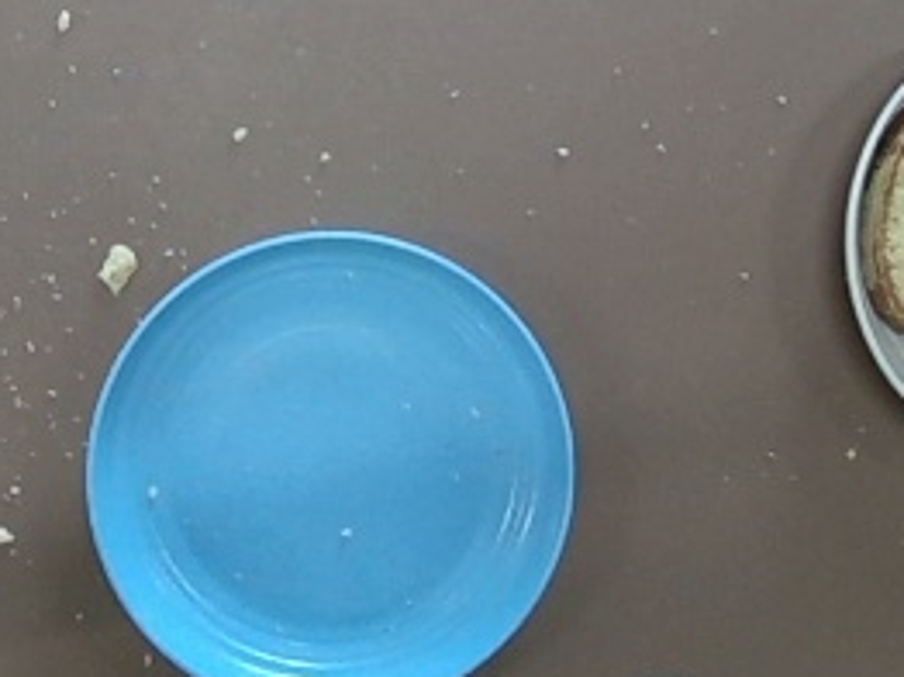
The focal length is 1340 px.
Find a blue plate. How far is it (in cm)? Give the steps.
Position in the image: (329, 450)
Edge pixels: (87, 474), (571, 474)
Span in pixels = 571 − 87 = 484 px
Real span ≈ 19.7 cm
Depth = focal length × real span / span in pixels = 1340 × 19.7 / 484 = 54.5 cm
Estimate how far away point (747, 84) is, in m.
0.573
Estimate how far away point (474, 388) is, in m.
0.559
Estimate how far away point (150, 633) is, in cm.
53.8
